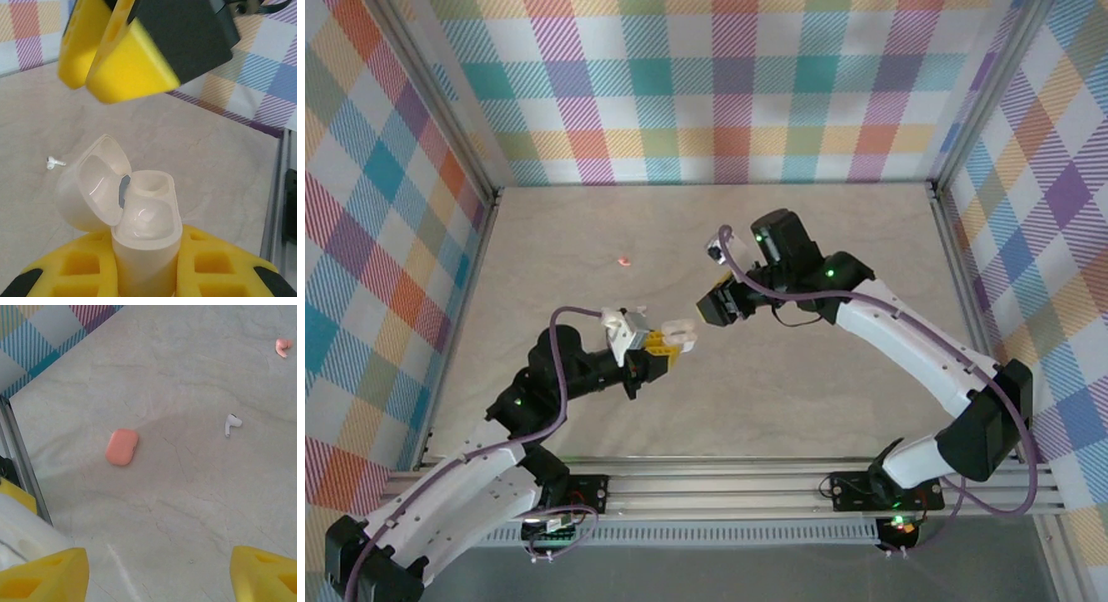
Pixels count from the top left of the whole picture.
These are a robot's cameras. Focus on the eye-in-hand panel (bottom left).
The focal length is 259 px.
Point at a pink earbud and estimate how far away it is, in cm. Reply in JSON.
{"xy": [283, 347], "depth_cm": 38.2}
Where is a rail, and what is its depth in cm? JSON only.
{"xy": [13, 446], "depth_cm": 51.8}
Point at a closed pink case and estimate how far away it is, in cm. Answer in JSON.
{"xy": [122, 446], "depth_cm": 40.5}
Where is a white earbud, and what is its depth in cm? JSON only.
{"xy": [231, 424], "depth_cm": 36.8}
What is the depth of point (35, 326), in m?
0.56
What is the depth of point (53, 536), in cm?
12.3
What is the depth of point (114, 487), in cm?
40.2
